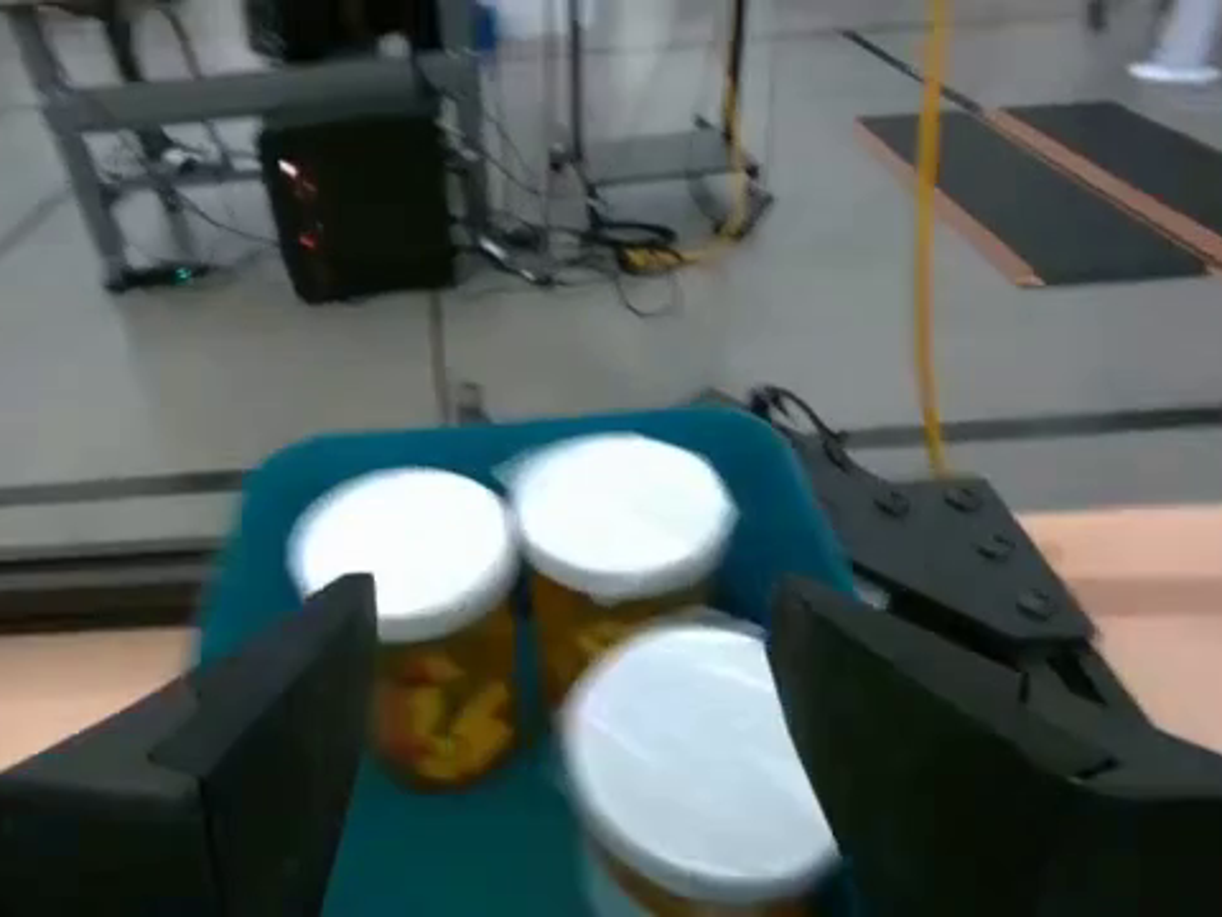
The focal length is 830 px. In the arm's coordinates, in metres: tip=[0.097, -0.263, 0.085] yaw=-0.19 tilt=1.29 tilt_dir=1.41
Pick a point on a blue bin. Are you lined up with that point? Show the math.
Blue bin: pixel (454, 854)
Spot straight below the gripper: (576, 746)
Error right in the image ≈ -0.027 m
Error up in the image ≈ 0.018 m, after correcting for the viewing angle (in raw pixels, the point is below the landing spot)
Image right, in the arm's axes = (cos(yaw), sin(yaw)) = (cos(-0.19), sin(-0.19)) = (0.982, -0.189)
Image up, in the arm's axes = (-sin(yaw), cos(yaw)) = (0.189, 0.982)
Move = error right × image right + error up × image up = -0.027 × (0.982, -0.189) + 0.018 × (0.189, 0.982) = (-0.023, 0.023) m
Goal = tip + move = (0.097, -0.263) + (-0.023, 0.023) = (0.074, -0.240) m
Length of the move = √((-0.023)² + 0.023²) = 0.033 m
Lined up (within 0.02 m)? 0.033 ≥ 0.02, so no
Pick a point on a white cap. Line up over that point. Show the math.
White cap: pixel (411, 523)
Spot straight below the gripper: (576, 746)
Error right in the image ≈ -0.030 m
Error up in the image ≈ 0.053 m
Image right, in the arm's axes = (cos(yaw), sin(yaw)) = (cos(-0.19), sin(-0.19)) = (0.982, -0.189)
Image up, in the arm's axes = (-sin(yaw), cos(yaw)) = (0.189, 0.982)
Move = error right × image right + error up × image up = -0.030 × (0.982, -0.189) + 0.053 × (0.189, 0.982) = (-0.019, 0.058) m
Goal = tip + move = (0.097, -0.263) + (-0.019, 0.058) = (0.078, -0.205) m
Length of the move = √((-0.019)² + 0.058²) = 0.061 m
Lined up before the move (within 0.02 m)? 0.061 ≥ 0.02, so no
